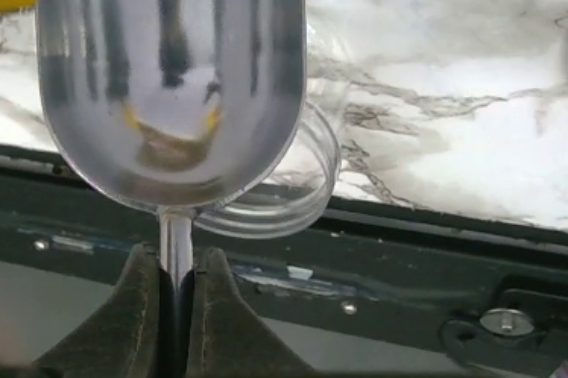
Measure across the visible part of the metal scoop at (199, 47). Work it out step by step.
Real size: about 4.6 cm
Opposite edges: (38, 52), (303, 45)
Size in the image = sqrt((303 - 38)^2 + (52 - 45)^2) = 265 px
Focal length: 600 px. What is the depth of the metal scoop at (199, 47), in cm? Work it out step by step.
Distance = focal length * real size / size in the image = 600 * 4.6 / 265 = 10.4 cm
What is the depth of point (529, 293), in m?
0.336
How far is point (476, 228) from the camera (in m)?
0.312
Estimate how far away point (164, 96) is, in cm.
10.0
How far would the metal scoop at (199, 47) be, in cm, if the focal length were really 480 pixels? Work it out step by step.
Distance = focal length * real size / size in the image = 480 * 4.6 / 265 = 8.3 cm
